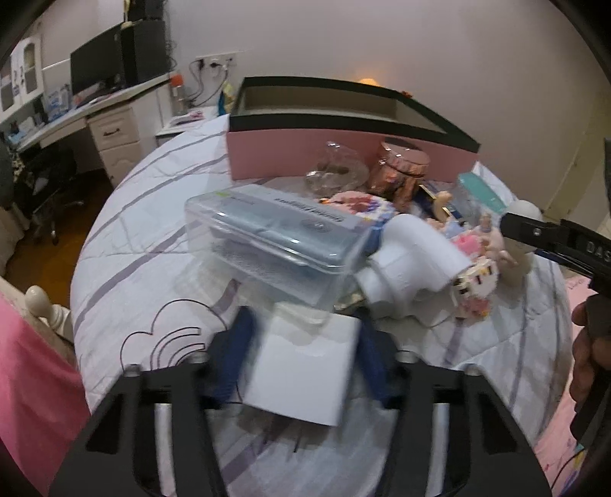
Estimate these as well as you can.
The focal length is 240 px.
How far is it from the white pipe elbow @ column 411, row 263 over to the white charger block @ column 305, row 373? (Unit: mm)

68 mm

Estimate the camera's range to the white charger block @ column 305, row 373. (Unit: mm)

84 mm

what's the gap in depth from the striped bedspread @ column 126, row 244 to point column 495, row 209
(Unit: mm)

21 mm

